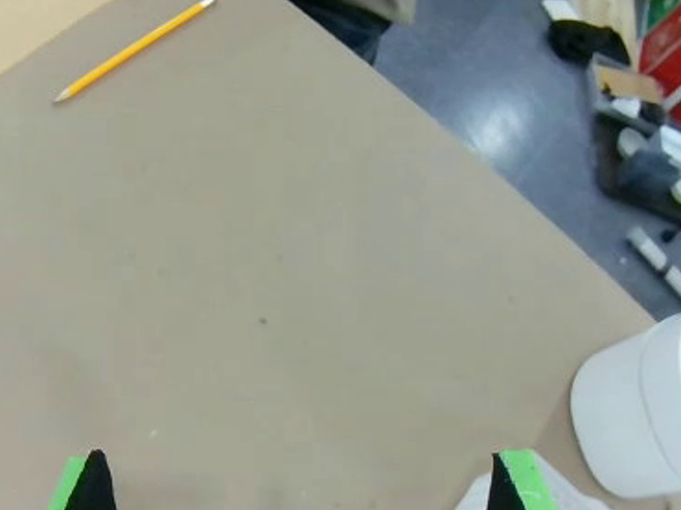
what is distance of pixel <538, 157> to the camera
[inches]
71.4
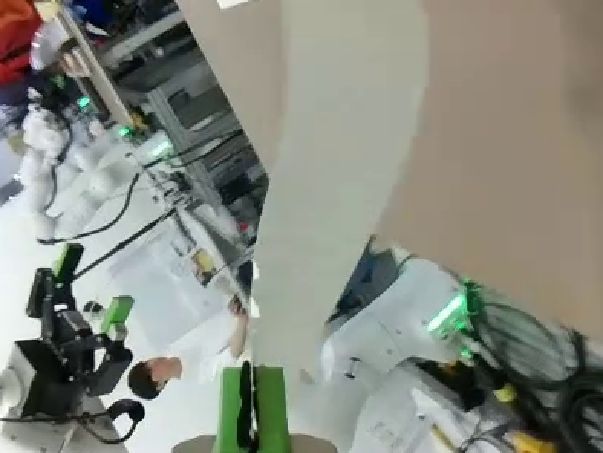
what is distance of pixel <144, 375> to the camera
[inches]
114.0
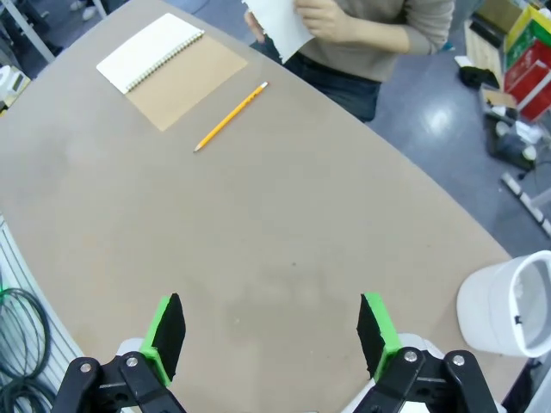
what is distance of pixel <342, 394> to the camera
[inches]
15.2
